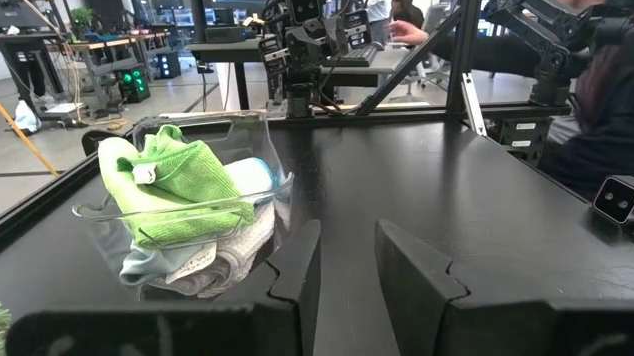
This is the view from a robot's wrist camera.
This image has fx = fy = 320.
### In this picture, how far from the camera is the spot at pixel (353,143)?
Maybe 62.1 cm.

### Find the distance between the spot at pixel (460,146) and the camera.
Depth: 59.0 cm.

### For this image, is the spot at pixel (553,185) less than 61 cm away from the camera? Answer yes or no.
yes

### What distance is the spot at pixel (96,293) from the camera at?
The depth is 30.2 cm.

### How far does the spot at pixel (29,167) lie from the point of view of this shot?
257.2 cm.

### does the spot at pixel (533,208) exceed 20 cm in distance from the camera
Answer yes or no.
yes

